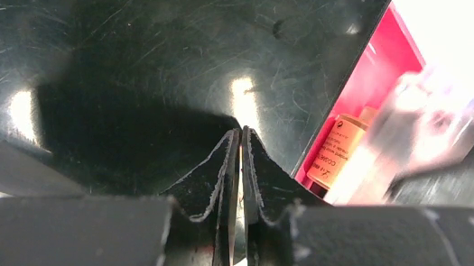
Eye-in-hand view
If the goal is to get the peach tube nearer the photo's vertical midline, should I tap its left or right side? -> right
Measured horizontally, which side edge of the photo is a longer distance from the peach tube: left or right? -> left
